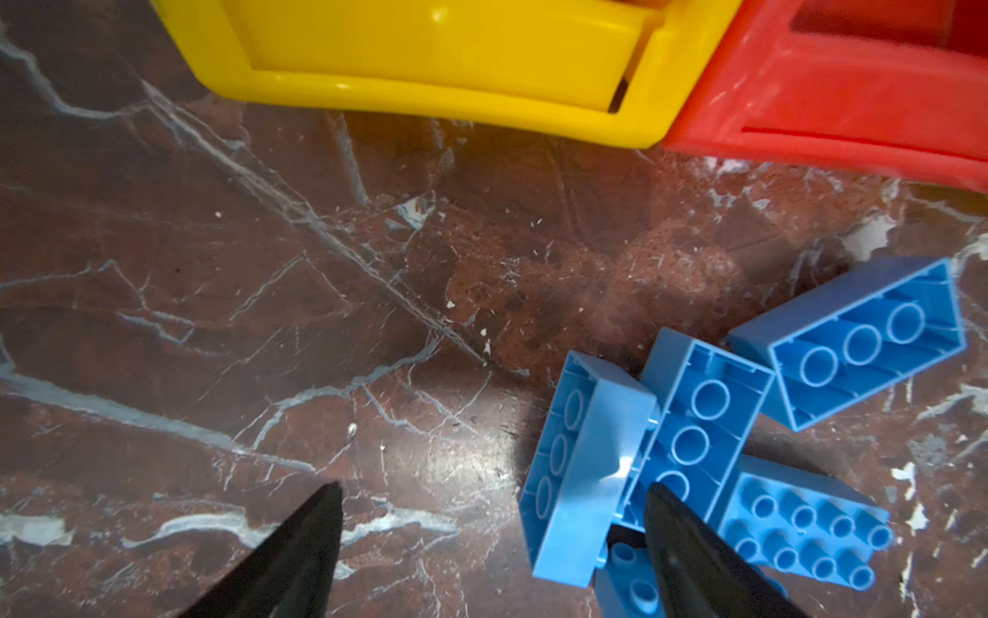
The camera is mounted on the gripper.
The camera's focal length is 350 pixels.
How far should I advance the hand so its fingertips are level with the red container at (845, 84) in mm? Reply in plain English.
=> Roughly 35 mm ahead of the tips.
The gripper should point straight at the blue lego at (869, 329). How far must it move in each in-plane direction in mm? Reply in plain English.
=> Go 128 mm right and 30 mm up.
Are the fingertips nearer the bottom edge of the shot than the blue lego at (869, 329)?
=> Yes.
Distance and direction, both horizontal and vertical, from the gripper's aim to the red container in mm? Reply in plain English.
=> 87 mm right and 95 mm up in the tool frame.
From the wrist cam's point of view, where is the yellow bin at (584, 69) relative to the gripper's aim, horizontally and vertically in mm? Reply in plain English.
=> Translate 23 mm right and 98 mm up.
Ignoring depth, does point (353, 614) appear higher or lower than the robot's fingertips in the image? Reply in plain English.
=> Point (353, 614) is lower in the image.
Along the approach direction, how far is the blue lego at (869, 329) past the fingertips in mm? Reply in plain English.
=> Estimated 38 mm.
